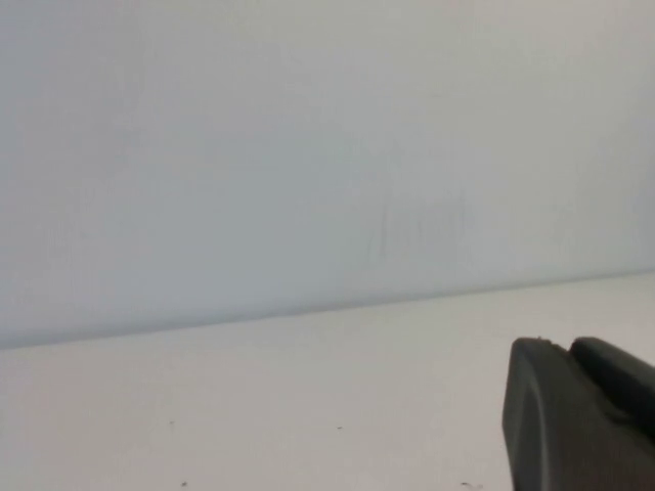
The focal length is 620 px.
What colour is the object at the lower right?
It is dark grey, almost black.
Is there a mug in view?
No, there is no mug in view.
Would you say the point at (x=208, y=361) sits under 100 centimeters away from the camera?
yes
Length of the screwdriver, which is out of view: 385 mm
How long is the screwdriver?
The screwdriver is 385 mm long.
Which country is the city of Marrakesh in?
Marrakesh is in Morocco.
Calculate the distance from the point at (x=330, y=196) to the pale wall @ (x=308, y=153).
6.1 centimeters
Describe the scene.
A plain, pale surface with a few small dark specks stretches back to a bluish-grey upright surface. A dark, rounded object, likely part of the gripper, is at the lower right.
